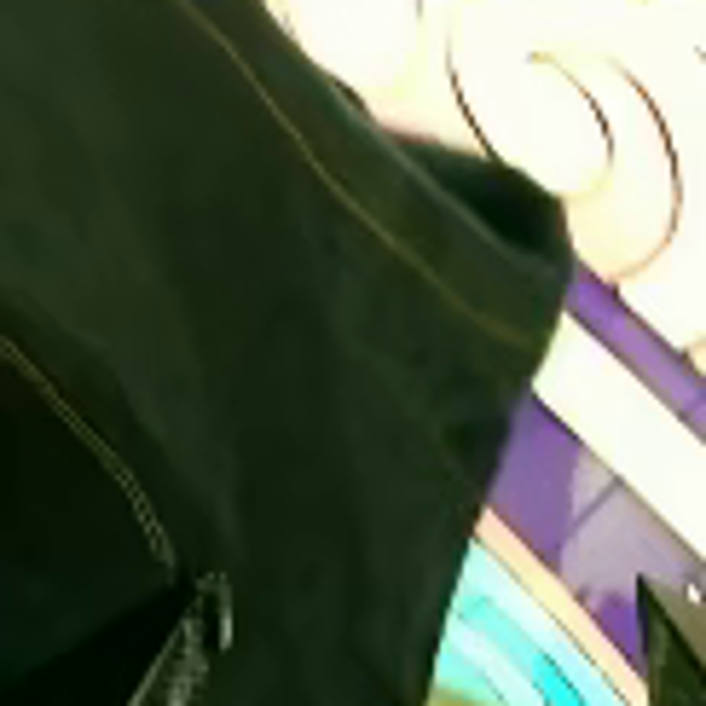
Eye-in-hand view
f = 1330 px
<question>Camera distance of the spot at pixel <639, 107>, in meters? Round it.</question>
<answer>The spot at pixel <639, 107> sits about 0.19m away.</answer>
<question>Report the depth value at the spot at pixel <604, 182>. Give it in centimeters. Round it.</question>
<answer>20cm, roughly.</answer>
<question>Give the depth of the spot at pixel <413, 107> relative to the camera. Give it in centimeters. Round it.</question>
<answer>Its depth is about 21cm.</answer>
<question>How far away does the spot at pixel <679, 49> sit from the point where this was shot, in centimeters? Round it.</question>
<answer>The spot at pixel <679, 49> sits about 18cm away.</answer>
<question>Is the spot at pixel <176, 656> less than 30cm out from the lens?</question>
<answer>yes</answer>
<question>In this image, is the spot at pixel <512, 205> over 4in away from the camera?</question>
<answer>yes</answer>
